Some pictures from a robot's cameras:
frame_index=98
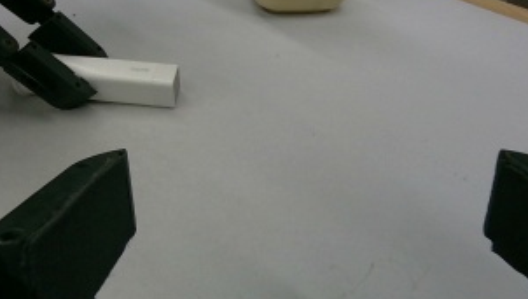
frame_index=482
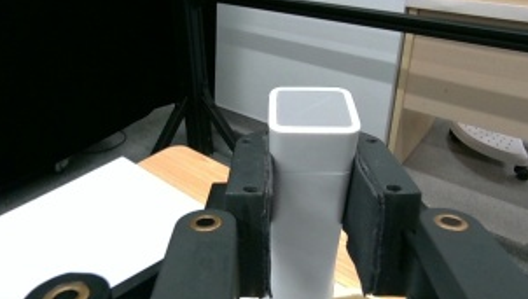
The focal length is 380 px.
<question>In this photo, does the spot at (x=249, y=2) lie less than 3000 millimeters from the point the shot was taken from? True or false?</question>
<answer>true</answer>
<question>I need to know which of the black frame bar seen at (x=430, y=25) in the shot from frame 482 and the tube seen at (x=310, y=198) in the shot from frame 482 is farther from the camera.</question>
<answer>The black frame bar is farther.</answer>
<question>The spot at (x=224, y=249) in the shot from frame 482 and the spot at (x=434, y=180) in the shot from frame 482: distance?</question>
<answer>That's roughly 1621 millimeters.</answer>
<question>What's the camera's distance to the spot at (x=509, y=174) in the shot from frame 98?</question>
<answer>Close to 83 millimeters.</answer>
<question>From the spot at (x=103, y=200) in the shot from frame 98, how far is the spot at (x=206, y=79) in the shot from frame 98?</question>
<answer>Just about 176 millimeters.</answer>
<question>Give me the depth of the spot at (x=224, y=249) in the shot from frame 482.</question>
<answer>About 63 millimeters.</answer>
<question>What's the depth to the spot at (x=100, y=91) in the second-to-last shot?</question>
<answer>Around 218 millimeters.</answer>
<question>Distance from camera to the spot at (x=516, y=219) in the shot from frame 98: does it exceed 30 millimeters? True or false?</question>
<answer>true</answer>
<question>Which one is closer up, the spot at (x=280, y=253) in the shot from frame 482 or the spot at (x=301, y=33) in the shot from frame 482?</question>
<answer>The spot at (x=280, y=253) in the shot from frame 482 is closer to the camera.</answer>
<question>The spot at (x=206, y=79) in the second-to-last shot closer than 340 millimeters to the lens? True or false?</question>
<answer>true</answer>
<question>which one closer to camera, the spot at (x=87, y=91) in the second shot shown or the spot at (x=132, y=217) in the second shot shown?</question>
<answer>The spot at (x=132, y=217) in the second shot shown is the nearer one.</answer>
